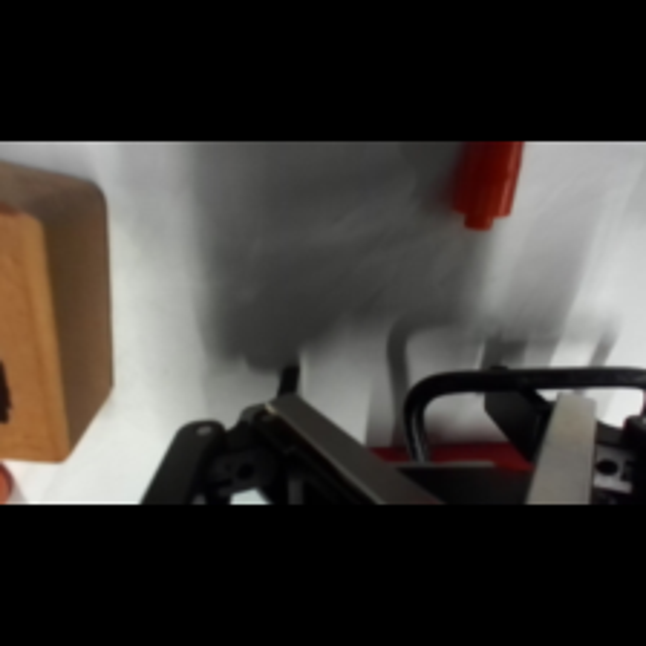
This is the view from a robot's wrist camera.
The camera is 125 mm above the table.
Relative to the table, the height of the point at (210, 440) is 54 mm.
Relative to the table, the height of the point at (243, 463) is 53 mm.
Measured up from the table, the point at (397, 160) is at 0 mm.
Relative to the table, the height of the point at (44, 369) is 35 mm.
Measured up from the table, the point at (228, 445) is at 50 mm.
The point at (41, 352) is 35 mm above the table.
